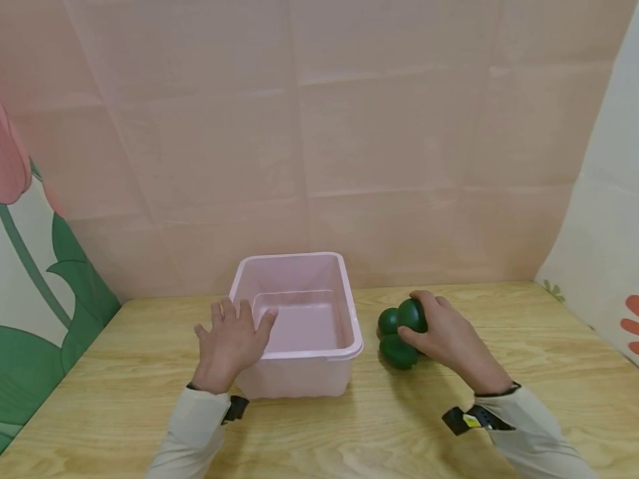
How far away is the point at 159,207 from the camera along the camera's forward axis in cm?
62.4

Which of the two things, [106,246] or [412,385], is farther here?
[106,246]

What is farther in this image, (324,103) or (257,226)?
(257,226)

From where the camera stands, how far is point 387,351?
1.860 feet

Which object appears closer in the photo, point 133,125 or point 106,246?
point 133,125

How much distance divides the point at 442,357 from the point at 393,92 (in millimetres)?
462

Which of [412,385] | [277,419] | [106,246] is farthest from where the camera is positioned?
[106,246]

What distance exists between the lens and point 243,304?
1.696ft

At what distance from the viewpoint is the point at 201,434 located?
0.324 meters

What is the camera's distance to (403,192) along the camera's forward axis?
2.133 ft

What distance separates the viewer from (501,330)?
65.7 cm

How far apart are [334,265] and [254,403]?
1.049 feet

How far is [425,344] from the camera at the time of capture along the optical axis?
420mm

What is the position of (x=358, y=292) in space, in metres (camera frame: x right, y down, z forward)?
(0.097, 0.150, 0.807)

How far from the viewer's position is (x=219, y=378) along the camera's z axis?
362 millimetres

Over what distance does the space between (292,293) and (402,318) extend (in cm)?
27.2

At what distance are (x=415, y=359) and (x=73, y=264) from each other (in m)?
0.682

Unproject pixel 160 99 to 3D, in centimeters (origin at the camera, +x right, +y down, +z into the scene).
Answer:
(-26.5, -25.9, 50.7)

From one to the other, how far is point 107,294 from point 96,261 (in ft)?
0.307

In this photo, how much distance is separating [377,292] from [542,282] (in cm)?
38.0

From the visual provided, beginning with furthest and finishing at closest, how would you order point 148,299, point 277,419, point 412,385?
point 148,299 > point 412,385 > point 277,419

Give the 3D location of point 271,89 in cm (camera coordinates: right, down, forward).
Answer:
(-8.1, -27.9, 52.4)

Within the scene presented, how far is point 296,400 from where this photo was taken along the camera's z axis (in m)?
0.510
